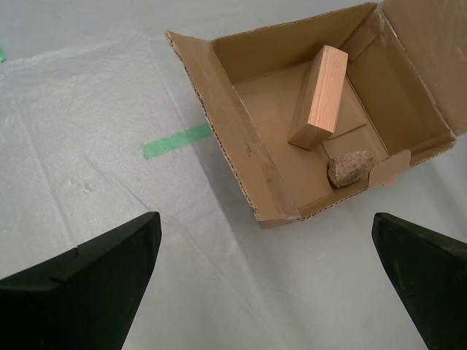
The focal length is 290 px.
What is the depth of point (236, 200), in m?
0.368
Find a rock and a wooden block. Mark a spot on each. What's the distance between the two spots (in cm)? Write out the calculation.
Rock: pixel (349, 168), depth ~ 38.4 cm
Wooden block: pixel (317, 109), depth ~ 34.8 cm
Gap in the image plane ~ 8.8 cm
Depth gap = 38.4 - 34.8 = 3.6 cm
Total distance = sqrt(gap in the image plane**2 + depth gap**2) = sqrt(8.8**2 + 3.6**2) = 9.5 cm
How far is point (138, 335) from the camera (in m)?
0.303
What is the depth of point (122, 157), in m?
0.347
